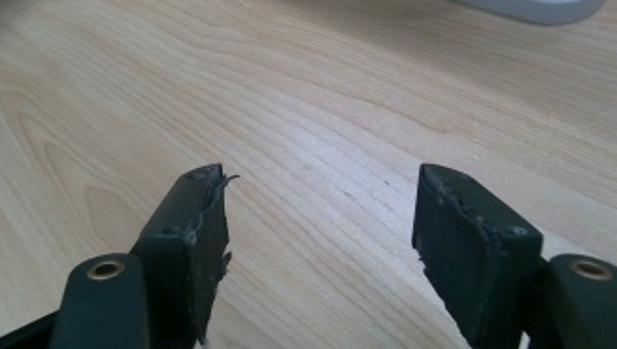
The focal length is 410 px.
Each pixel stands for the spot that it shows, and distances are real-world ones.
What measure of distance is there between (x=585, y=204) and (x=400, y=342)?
0.277ft

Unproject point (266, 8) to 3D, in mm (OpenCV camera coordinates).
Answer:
(-26, -104, 254)

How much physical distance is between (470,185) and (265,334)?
11.1 centimetres

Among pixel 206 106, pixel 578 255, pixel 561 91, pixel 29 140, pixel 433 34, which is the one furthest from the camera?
pixel 29 140

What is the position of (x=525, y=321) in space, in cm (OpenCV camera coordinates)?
(3.8, 2.6, 7.4)

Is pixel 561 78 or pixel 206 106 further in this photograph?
pixel 206 106

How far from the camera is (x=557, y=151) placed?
166 millimetres

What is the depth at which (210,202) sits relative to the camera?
3.30 inches

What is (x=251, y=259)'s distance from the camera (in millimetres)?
182

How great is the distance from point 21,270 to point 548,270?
250 mm

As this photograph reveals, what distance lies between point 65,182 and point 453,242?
0.233m

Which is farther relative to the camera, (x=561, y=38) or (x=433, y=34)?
(x=433, y=34)

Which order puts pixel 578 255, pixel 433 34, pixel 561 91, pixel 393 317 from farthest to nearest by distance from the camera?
pixel 433 34 → pixel 561 91 → pixel 393 317 → pixel 578 255

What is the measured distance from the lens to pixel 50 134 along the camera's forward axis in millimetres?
261

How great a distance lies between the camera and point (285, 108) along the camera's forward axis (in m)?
0.214

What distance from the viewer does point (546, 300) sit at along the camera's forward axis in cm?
6.8

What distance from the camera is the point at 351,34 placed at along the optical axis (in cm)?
22.4

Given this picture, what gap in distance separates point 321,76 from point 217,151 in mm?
68

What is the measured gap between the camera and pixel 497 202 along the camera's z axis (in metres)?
0.082

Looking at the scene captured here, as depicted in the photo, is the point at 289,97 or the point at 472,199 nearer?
the point at 472,199

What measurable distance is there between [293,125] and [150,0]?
0.573ft

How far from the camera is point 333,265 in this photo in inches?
6.71

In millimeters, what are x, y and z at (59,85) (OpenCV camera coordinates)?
(-178, -63, 283)
